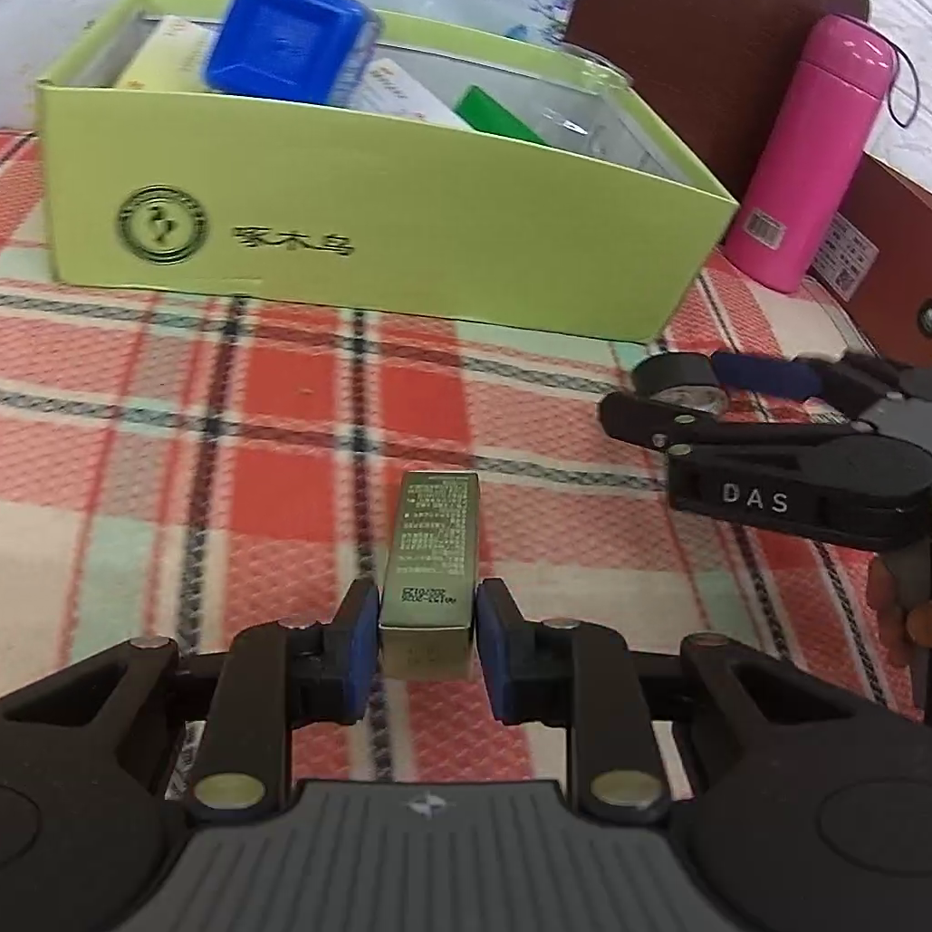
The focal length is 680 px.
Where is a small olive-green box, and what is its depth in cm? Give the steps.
Location: (434, 571)
Endpoints: (385, 571), (478, 579)
Size in pixels = √((478 - 385)² + (579 - 571)²) = 93 px
True size ≈ 2.1 cm
Distance from the camera = focal length · true size / size in pixels = 680 · 2.1 / 93 = 15.4 cm
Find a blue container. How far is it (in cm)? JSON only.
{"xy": [287, 36], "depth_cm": 22.3}
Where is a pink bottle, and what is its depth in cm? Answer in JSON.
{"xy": [812, 149], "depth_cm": 35.1}
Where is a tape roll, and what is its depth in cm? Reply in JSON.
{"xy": [678, 382], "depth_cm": 26.7}
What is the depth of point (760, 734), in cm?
6.7
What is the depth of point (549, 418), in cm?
26.5
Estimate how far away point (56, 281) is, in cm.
23.9
